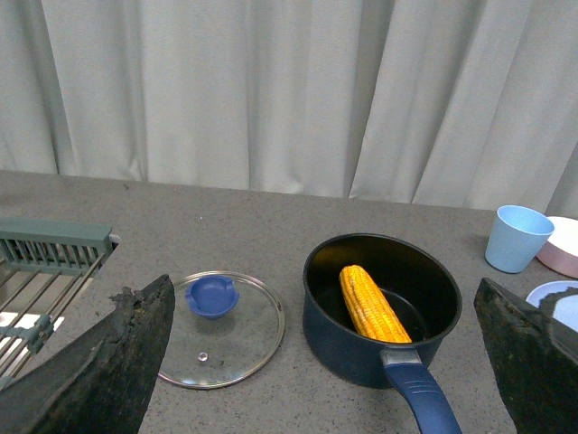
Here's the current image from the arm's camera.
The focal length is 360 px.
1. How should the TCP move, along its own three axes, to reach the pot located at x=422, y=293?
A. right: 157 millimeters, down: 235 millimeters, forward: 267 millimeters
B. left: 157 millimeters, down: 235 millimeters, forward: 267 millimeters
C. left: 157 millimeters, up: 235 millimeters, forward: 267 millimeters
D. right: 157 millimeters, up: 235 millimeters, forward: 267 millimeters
A
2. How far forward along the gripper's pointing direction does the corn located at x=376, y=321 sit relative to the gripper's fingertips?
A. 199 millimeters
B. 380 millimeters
A
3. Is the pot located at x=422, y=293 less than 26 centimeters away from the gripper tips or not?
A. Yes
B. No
B
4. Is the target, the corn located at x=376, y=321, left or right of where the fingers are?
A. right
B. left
A
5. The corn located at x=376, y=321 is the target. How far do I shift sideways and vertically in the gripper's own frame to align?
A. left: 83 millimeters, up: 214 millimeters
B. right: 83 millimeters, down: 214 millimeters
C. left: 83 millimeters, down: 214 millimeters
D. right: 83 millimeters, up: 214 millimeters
B
